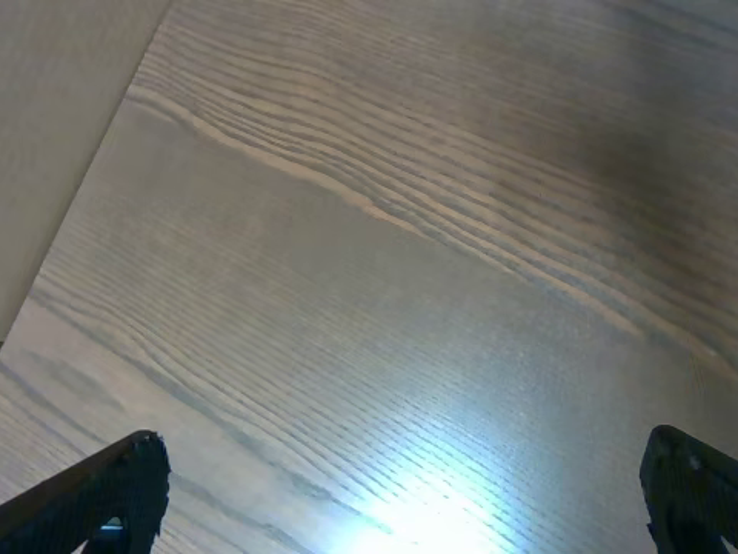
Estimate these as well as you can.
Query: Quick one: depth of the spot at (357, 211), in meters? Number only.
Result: 0.368
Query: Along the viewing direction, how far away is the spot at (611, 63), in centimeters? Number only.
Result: 33.1
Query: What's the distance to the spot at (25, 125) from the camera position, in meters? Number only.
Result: 0.388
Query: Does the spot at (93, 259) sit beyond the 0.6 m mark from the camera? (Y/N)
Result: N
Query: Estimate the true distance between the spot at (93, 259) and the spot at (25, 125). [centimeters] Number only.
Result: 11.1
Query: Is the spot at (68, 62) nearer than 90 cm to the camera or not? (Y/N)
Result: Y
